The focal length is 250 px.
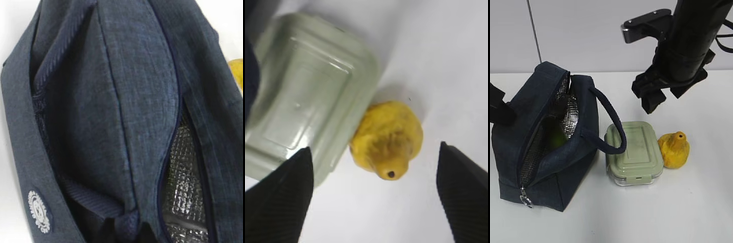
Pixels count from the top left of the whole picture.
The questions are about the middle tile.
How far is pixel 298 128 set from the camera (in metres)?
0.210

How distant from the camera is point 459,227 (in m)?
0.099

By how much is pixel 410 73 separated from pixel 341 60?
0.308 feet

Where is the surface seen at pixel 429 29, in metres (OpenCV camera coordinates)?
(0.067, -0.099, 0.261)

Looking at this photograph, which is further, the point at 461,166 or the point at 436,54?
the point at 436,54

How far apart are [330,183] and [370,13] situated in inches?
7.45

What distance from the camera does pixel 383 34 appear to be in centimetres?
26.1

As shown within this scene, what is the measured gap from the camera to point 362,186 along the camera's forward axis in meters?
0.284

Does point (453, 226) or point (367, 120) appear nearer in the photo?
point (453, 226)

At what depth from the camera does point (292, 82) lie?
0.205 m

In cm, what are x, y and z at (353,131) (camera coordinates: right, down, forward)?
(-1.1, 0.8, 21.5)

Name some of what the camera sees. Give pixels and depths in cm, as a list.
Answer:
- pear (388,138): 21.1 cm
- lunch box (306,111): 20.8 cm

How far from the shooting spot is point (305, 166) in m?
0.108

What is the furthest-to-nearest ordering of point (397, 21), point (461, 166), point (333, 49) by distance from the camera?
point (397, 21) > point (333, 49) > point (461, 166)

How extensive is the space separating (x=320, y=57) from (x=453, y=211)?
15.3cm

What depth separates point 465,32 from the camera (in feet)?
0.860

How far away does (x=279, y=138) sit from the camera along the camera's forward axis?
211mm

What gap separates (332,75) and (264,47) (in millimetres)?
57
